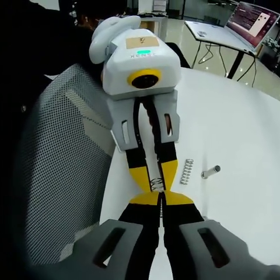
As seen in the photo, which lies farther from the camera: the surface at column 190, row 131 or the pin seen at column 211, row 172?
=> surface at column 190, row 131
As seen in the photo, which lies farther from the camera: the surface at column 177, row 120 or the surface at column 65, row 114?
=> surface at column 65, row 114
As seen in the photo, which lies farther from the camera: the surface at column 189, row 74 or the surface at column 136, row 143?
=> surface at column 189, row 74
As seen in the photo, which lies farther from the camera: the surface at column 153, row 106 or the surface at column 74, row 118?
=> surface at column 74, row 118
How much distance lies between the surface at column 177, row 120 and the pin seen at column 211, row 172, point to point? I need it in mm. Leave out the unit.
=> 114
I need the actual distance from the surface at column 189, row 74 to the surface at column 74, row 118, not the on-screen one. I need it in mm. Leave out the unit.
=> 383
